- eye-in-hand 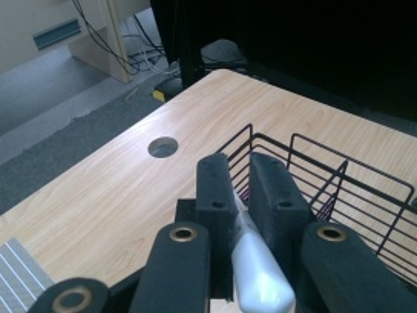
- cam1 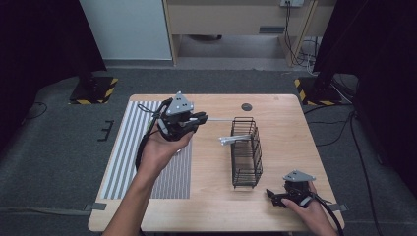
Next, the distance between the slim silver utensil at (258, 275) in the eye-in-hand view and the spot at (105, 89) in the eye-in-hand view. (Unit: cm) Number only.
186.3
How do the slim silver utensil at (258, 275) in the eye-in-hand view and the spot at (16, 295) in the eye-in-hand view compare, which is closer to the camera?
slim silver utensil at (258, 275) in the eye-in-hand view
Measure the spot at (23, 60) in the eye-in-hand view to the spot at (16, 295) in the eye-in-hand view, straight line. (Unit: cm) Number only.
129.7
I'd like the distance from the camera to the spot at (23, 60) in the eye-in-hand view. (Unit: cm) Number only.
139.8
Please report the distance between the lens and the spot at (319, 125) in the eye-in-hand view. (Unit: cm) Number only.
55.4
